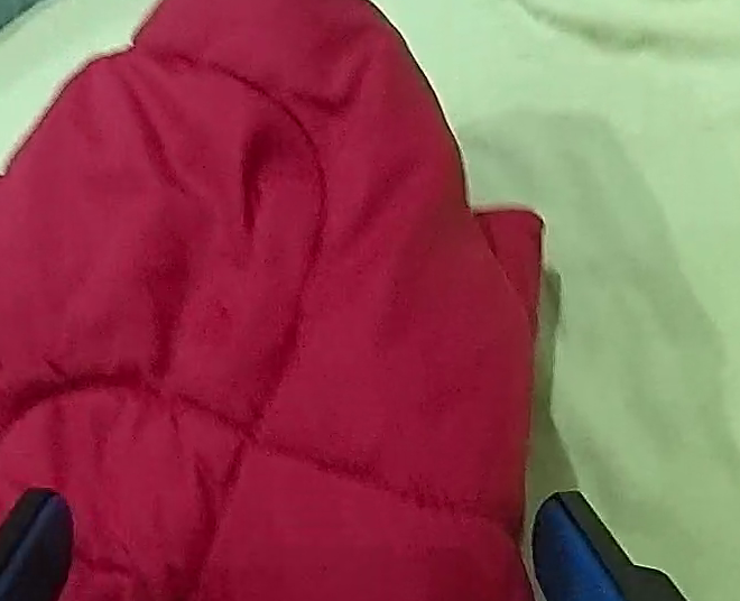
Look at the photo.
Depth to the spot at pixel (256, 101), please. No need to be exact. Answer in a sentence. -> The picture puts the spot at pixel (256, 101) at a depth of 165 mm.
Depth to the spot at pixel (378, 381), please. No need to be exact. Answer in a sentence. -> The picture puts the spot at pixel (378, 381) at a depth of 134 mm.
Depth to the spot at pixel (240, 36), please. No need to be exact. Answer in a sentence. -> The picture puts the spot at pixel (240, 36) at a depth of 175 mm.
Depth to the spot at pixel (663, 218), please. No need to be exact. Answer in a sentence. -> The picture puts the spot at pixel (663, 218) at a depth of 208 mm.
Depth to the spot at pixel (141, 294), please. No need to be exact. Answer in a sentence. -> The picture puts the spot at pixel (141, 294) at a depth of 151 mm.
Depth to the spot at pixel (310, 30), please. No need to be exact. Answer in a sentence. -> The picture puts the spot at pixel (310, 30) at a depth of 173 mm.
